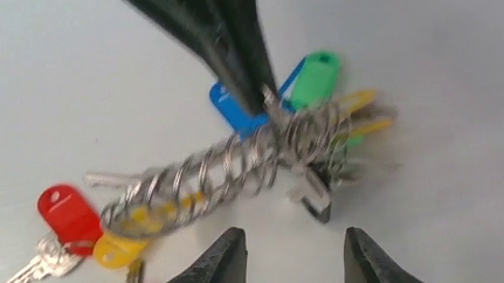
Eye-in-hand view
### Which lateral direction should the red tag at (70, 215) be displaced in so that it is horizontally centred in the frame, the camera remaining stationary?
right

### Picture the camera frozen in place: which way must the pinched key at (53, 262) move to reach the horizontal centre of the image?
right

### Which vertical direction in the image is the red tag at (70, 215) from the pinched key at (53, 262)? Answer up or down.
up

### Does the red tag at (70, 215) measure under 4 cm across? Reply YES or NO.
YES

